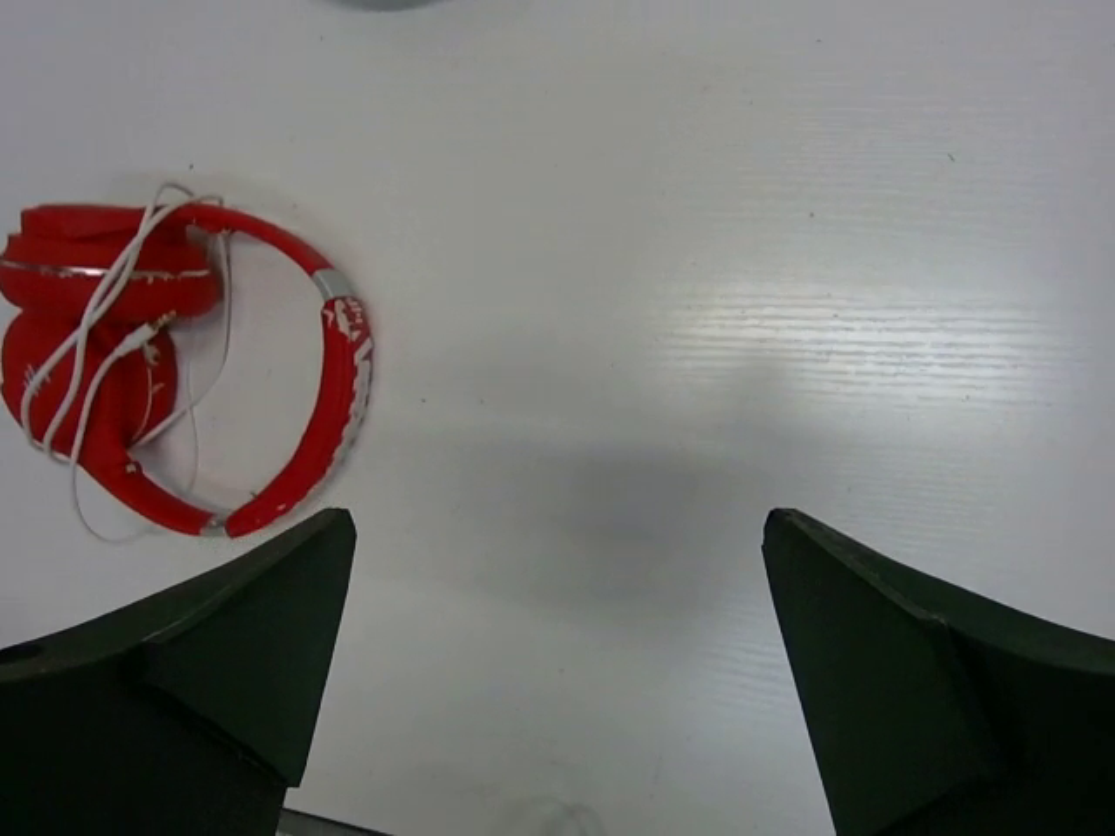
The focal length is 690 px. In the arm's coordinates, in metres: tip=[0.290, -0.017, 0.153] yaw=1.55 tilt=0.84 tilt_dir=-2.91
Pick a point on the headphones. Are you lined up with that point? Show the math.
Headphones: at (98, 277)
Spot straight below the gripper: (664, 455)
Error right in the picture ≈ -0.243 m
Error up in the picture ≈ 0.083 m
Picture right, in the arm's axes = (cos(yaw), sin(yaw)) = (cos(1.55), sin(1.55)) = (0.021, 1.000)
Picture up, in the arm's axes = (-sin(yaw), cos(yaw)) = (-1.000, 0.021)
Move = error right × picture right + error up × picture up = -0.243 × (0.021, 1.000) + 0.083 × (-1.000, 0.021) = (-0.088, -0.241) m
Target = tip + move = (0.290, -0.017) + (-0.088, -0.241) = (0.202, -0.258) m
Distance to move = √((-0.088)² + (-0.241)²) = 0.257 m
Lined up (within 0.02 m)? 0.257 ≥ 0.02, so no
